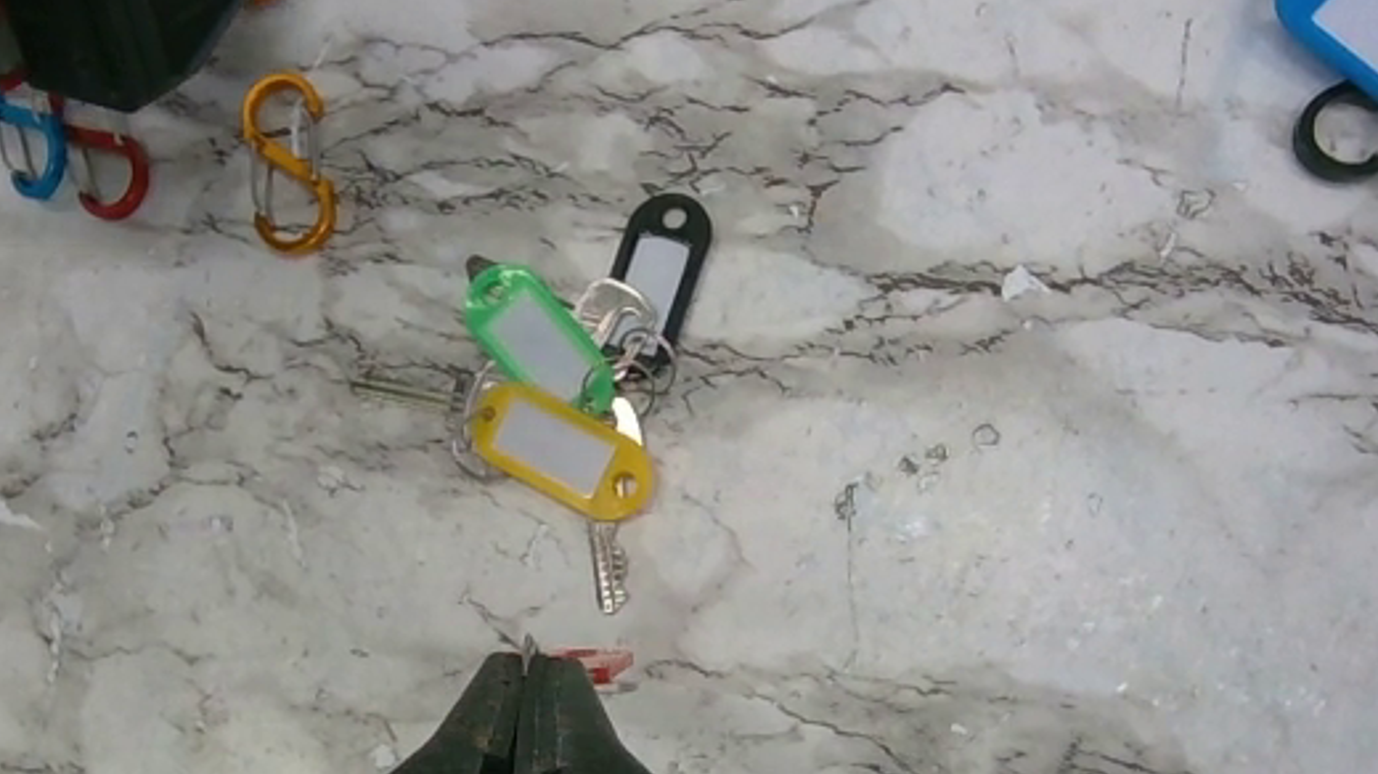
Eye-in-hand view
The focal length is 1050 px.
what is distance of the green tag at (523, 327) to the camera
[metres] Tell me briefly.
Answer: Measured from the camera, the green tag at (523, 327) is 0.264 m away.
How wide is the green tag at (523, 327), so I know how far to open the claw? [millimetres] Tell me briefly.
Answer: Measured across, the green tag at (523, 327) comes to 22 mm.
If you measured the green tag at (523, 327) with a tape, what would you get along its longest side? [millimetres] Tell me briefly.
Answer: The overall length of the green tag at (523, 327) works out to 49 mm.
